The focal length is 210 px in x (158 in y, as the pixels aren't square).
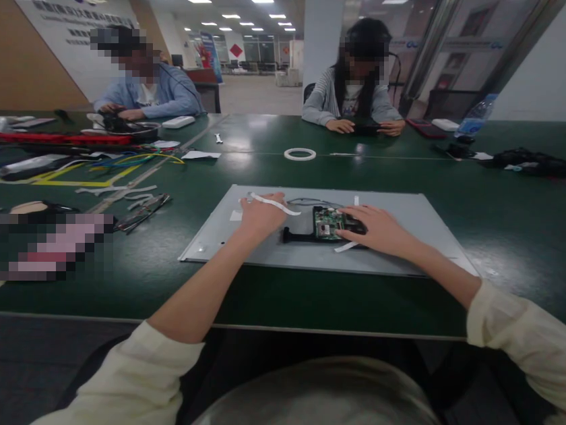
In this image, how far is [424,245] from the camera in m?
0.295

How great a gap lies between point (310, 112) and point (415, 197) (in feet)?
2.671

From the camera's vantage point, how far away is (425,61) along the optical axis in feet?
7.316

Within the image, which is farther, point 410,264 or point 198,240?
point 198,240

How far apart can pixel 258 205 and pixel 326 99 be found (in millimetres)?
1113

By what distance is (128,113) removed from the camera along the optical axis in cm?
107.9

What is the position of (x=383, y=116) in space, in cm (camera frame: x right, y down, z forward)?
(50.0, -63.6, 96.5)

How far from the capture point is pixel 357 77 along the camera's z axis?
91.8cm

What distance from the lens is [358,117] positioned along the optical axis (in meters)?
1.111

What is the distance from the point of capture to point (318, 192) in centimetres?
49.1

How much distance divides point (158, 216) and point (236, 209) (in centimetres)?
16.1

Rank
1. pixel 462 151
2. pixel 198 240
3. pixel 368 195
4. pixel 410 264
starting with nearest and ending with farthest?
pixel 410 264 < pixel 198 240 < pixel 368 195 < pixel 462 151

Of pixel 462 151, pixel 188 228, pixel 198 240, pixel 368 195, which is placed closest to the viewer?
pixel 198 240

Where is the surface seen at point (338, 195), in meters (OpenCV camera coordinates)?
(0.129, -0.053, 0.476)

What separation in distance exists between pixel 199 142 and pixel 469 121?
3.612 feet

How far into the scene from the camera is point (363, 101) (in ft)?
3.524

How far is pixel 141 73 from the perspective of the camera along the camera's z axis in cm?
104.8

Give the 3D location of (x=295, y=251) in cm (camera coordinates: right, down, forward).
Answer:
(2.1, 8.3, 34.8)

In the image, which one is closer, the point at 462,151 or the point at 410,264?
the point at 410,264

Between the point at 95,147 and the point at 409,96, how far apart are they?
136.52 inches

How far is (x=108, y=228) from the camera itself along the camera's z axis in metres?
0.432

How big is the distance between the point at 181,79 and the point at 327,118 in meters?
0.888

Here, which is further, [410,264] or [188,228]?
[188,228]
